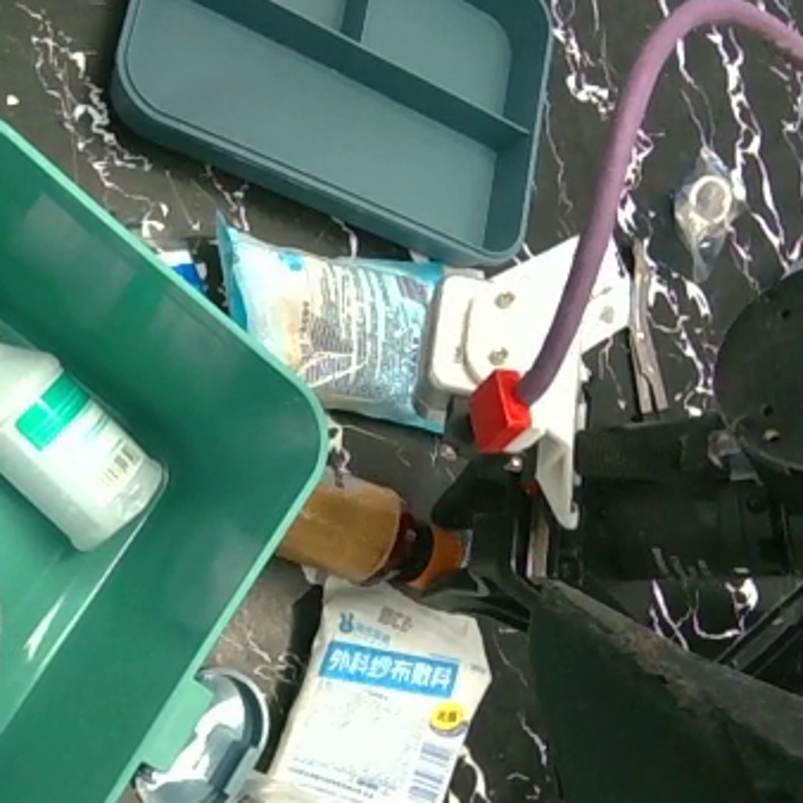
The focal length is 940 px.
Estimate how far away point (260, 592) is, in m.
0.416
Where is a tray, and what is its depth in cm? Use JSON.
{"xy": [336, 53], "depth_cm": 44.1}
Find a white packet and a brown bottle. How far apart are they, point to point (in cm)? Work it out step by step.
White packet: at (397, 675), depth ≈ 42.4 cm
Brown bottle: at (357, 533), depth ≈ 39.0 cm
Difference across the image ≈ 7.0 cm
Depth difference = 42.4 - 39.0 = 3.4 cm
Distance = sqrt(difference across the image^2 + depth difference^2) = sqrt(7.0^2 + 3.4^2) = 7.8 cm
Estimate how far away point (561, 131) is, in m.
0.520
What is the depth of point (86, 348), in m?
0.343
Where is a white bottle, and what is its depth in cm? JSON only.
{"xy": [29, 416], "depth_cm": 33.0}
